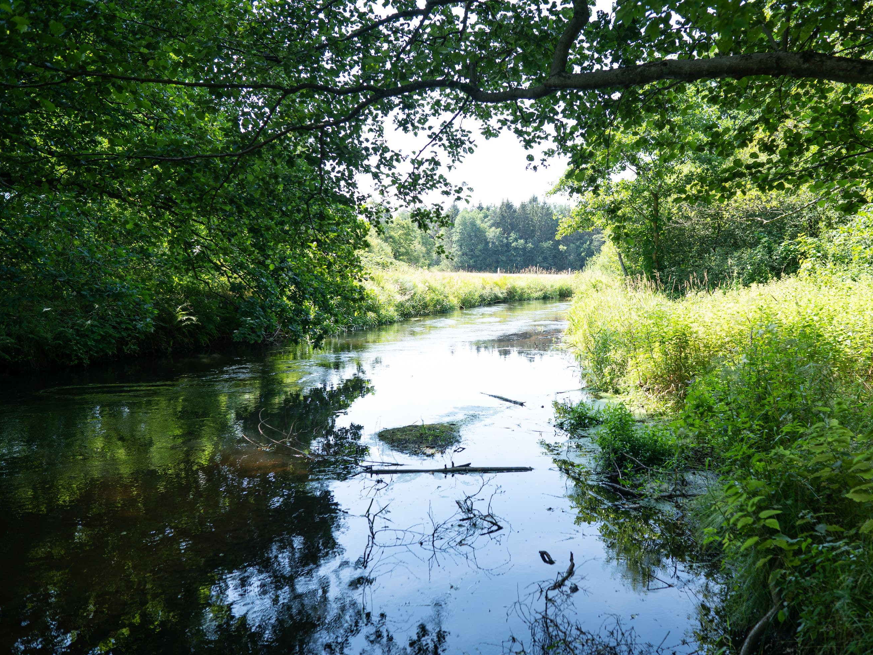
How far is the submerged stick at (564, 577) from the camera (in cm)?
404.3
